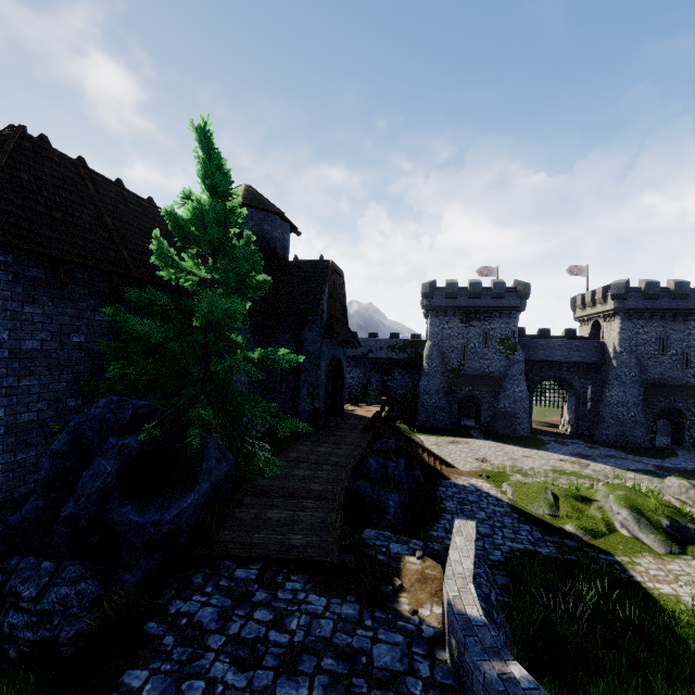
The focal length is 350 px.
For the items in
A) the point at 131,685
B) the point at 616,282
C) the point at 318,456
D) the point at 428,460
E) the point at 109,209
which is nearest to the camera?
the point at 131,685

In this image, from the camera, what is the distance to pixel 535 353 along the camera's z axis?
41406 millimetres

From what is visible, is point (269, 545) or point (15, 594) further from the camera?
point (269, 545)

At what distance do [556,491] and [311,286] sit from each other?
48.9 ft

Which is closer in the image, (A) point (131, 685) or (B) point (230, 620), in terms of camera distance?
(A) point (131, 685)

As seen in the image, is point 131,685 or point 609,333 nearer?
point 131,685

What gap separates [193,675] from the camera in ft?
14.7

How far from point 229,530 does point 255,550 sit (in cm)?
106

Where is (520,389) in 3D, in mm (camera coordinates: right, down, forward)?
(19283, 4655, 38688)

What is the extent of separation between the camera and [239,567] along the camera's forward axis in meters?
6.62

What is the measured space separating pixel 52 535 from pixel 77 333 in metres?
4.41

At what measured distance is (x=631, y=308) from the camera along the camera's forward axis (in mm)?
36625

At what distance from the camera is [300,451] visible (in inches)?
556

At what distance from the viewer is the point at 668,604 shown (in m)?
8.62

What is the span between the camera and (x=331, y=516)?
28.5ft

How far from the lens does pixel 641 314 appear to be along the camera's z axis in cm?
3650

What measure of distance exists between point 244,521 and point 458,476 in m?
13.0

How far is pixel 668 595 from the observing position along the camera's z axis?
923cm

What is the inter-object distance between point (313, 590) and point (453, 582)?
94.9 inches

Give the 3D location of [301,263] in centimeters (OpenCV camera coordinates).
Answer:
(-254, -463, 1912)

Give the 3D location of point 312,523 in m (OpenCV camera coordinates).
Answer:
(-0.84, 4.21, 8.28)

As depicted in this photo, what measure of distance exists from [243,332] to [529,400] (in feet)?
125

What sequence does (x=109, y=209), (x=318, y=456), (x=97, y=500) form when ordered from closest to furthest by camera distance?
(x=97, y=500) < (x=109, y=209) < (x=318, y=456)
